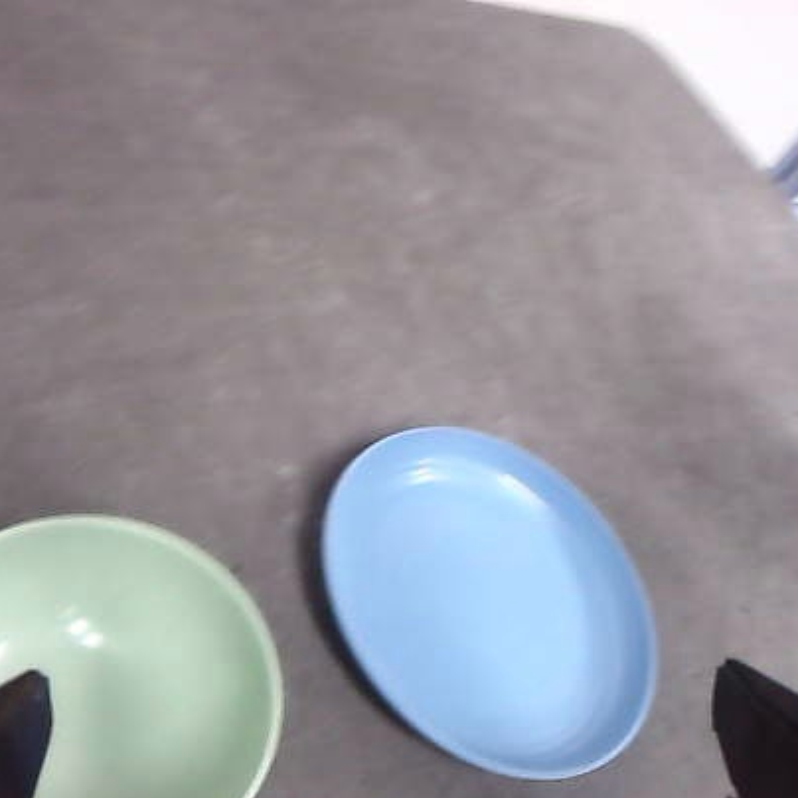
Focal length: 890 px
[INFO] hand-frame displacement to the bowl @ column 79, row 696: Left: 12.5 cm; down: 14.1 cm; forward: 20.5 cm.
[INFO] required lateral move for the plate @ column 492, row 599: Right.
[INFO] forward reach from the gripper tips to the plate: 33.0 cm.
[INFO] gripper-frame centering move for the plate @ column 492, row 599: Right: 5.7 cm; down: 16.4 cm.
